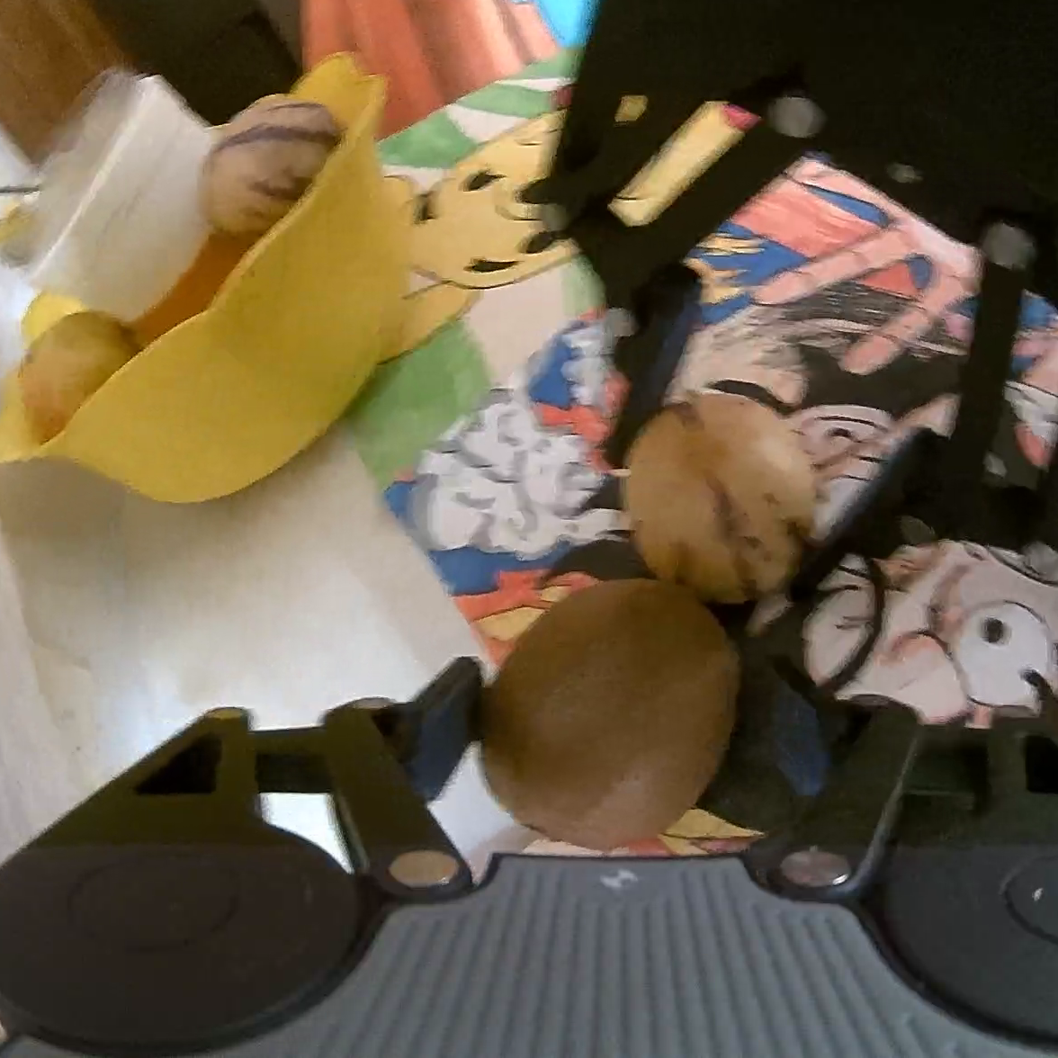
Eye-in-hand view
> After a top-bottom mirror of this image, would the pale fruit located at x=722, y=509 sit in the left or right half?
right
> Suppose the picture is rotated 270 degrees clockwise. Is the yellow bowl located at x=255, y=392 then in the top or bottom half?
bottom
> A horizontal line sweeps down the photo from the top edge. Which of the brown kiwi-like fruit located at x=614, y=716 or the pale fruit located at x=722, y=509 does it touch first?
the pale fruit
